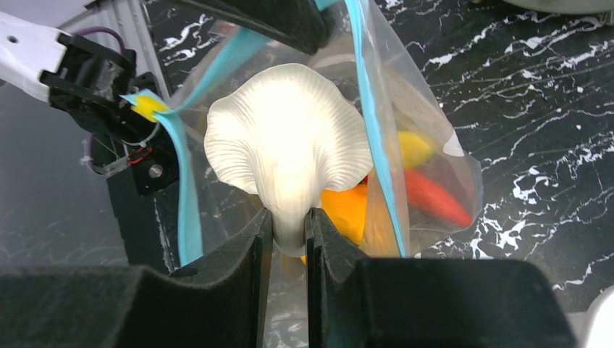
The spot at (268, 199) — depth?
Its depth is about 13.5 cm.
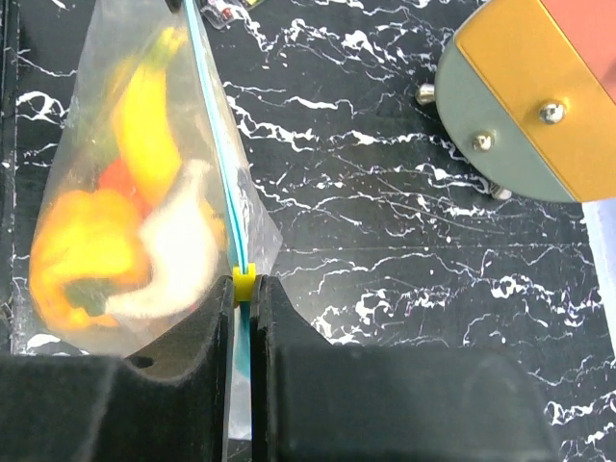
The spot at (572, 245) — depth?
Its depth is about 59.5 cm.
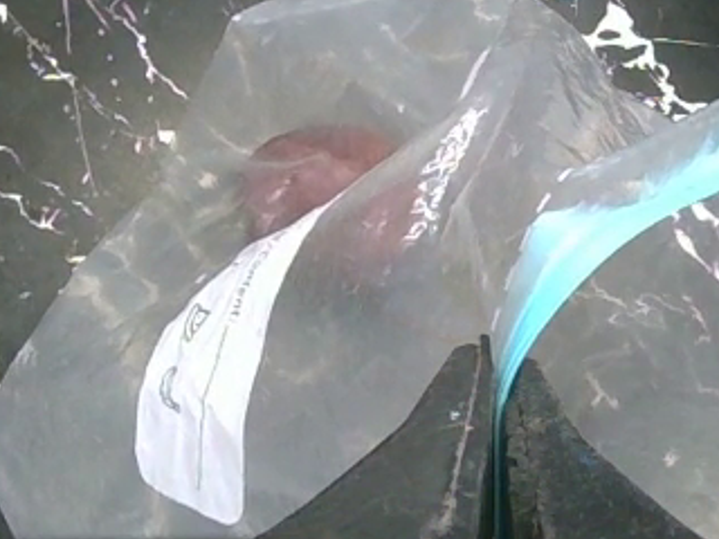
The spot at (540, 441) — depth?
Its depth is about 10.2 cm.
